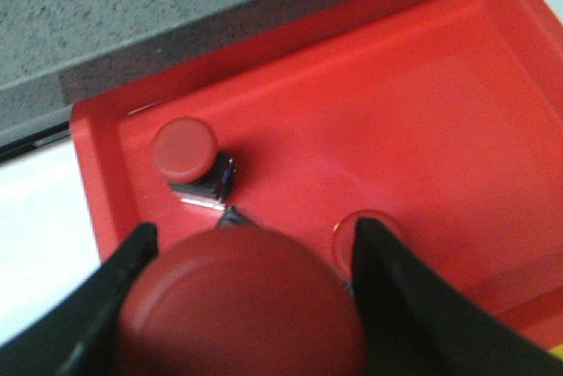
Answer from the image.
Scanning this image left to right, as in English, would you reach the red plastic tray at pixel [433, 101] after or before the centre?
after
Is less or more of the red button at pixel [184, 145] found on the photo's right half than on its left half?
less
